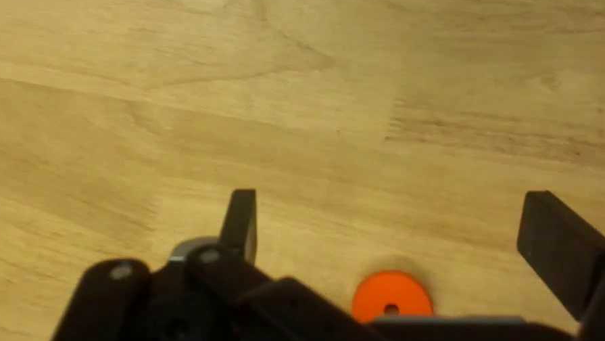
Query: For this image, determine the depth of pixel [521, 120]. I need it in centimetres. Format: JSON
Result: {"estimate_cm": 23.8}
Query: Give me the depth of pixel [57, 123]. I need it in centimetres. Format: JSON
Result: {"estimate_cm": 27.0}
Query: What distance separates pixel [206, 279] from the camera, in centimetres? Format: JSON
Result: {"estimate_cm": 10.7}
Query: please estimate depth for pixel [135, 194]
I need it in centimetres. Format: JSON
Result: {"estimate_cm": 26.3}
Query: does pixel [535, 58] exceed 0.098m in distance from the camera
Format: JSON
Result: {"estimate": true}
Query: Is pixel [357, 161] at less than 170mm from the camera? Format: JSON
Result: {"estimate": false}
